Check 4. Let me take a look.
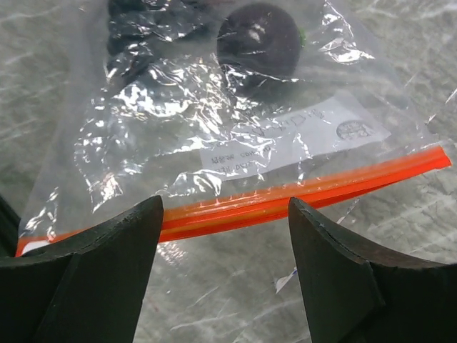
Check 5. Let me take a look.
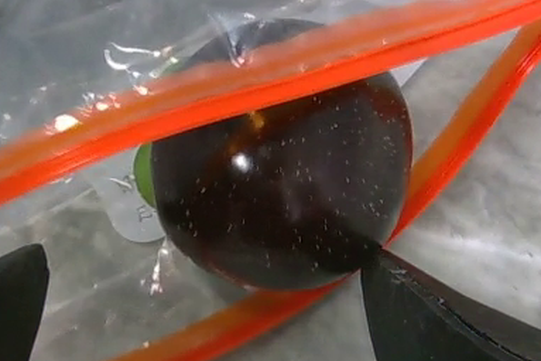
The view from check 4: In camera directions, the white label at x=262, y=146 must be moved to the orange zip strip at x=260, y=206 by 0.9cm to the left, 4.0cm down and 8.6cm back.
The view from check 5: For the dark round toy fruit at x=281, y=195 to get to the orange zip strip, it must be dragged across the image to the right.
